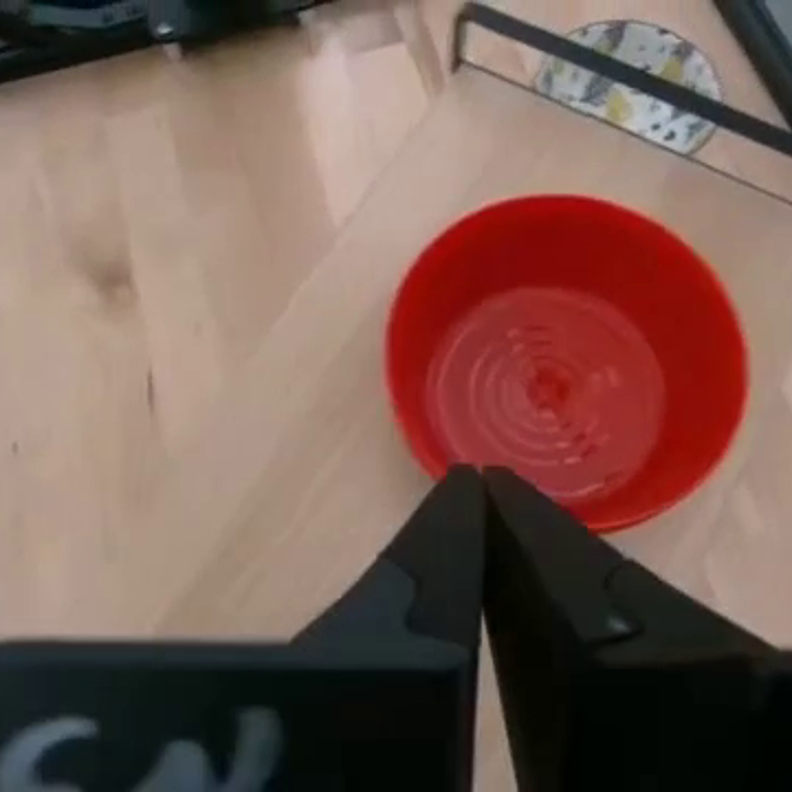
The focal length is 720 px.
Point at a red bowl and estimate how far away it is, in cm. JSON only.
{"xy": [570, 361], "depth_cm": 28.4}
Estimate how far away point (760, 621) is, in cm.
39.8
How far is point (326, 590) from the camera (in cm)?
28.9
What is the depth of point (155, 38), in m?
0.540
